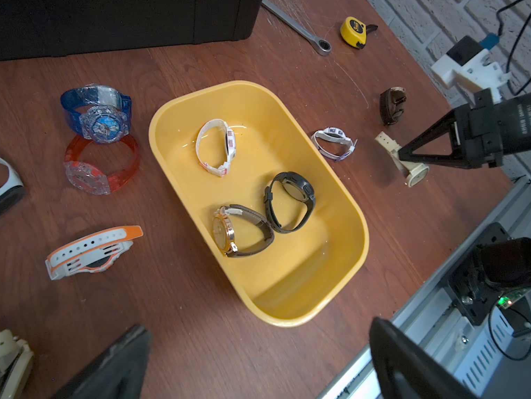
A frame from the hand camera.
(1) How far must I translate sideways so my jaws align with the blue watch @ (104, 124) in centimetres? Just the number. Count left as positive.
Solution: 16.2
(2) gripper to the white-and-orange watch @ (90, 254): go left or go right?
Solution: left
(3) tool tip to the black watch @ (298, 188), distance please
Answer in centimetres. Just the number.
Solution: 20.4
(4) How much should the hand move up or down, in its own frame, to line up with the blue watch @ (104, 124) in centimetres? Just the number. Use signs: + is down.
Solution: -4.0
(5) The blue watch @ (104, 124) — how far ahead of the fingertips along the approach axis in centimetres? Just the number.
Solution: 17.8
